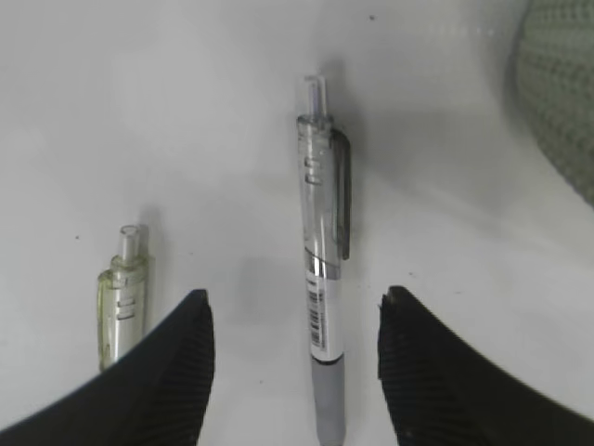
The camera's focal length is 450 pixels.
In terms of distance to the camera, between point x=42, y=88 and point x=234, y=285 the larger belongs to point x=234, y=285.
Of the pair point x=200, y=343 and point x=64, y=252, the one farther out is point x=64, y=252.
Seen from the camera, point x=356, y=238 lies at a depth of 0.151 m.
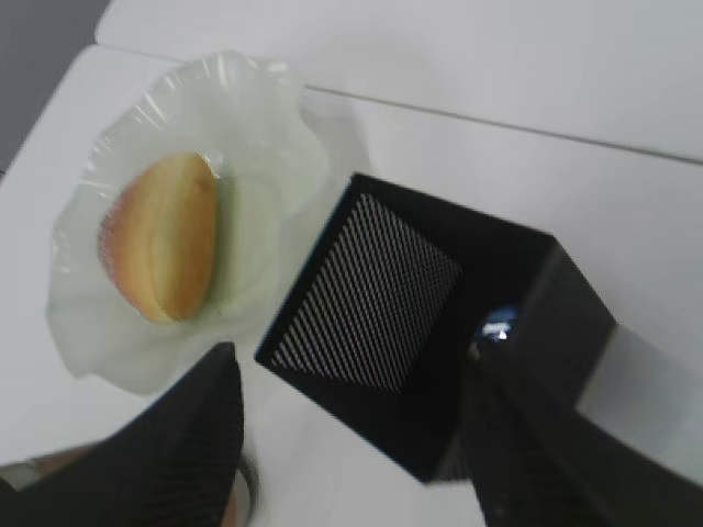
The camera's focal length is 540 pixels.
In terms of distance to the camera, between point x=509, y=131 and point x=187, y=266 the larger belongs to point x=187, y=266.
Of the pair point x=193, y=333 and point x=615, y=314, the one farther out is point x=193, y=333.
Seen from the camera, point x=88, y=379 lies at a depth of 0.394 m.
